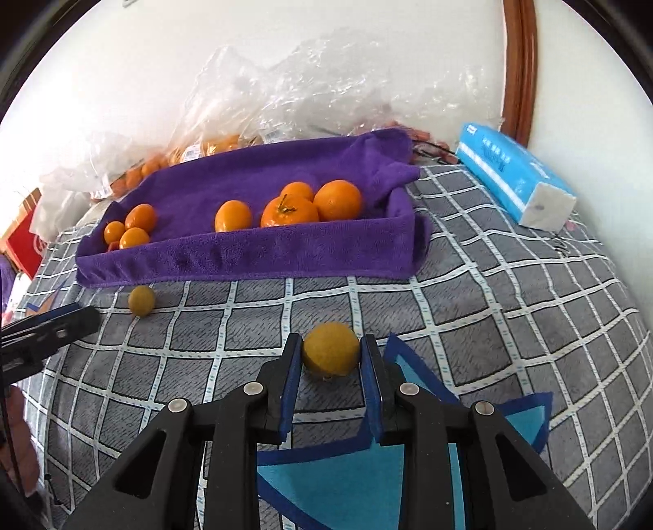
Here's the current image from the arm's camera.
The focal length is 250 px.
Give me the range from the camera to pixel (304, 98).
285 millimeters

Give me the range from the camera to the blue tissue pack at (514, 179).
186 millimeters

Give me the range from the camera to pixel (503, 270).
152 millimeters

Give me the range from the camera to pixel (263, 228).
155 millimeters

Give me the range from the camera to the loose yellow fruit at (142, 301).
147 millimeters

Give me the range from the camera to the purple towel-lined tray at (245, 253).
160 millimeters

